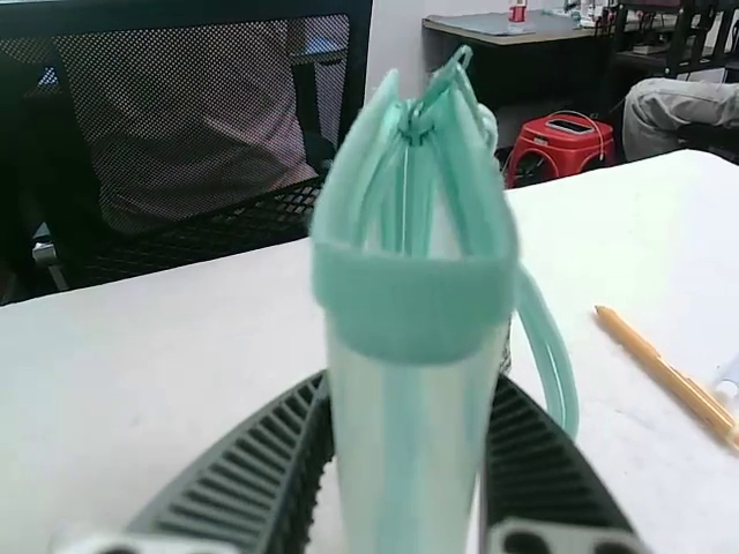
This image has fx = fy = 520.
| viewer distance to point (418, 517) | 11 cm |
| range to point (322, 406) | 11 cm |
| depth at point (393, 504) | 11 cm |
